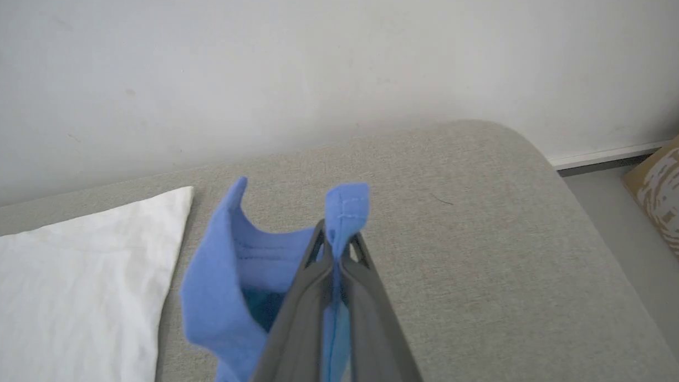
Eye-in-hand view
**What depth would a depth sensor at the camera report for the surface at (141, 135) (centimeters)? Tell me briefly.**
Approximately 37.1 centimetres.

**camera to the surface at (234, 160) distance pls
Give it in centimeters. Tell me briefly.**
About 43.8 centimetres from the camera.

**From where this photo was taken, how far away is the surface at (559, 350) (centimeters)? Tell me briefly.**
Estimated at 19.1 centimetres.

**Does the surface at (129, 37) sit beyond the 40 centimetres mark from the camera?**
No.

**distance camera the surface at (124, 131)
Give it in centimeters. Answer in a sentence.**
It's 36.1 centimetres away.

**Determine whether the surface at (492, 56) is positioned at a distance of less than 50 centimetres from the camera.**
Yes.

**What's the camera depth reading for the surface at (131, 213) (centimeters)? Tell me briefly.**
Looks like 29.1 centimetres.

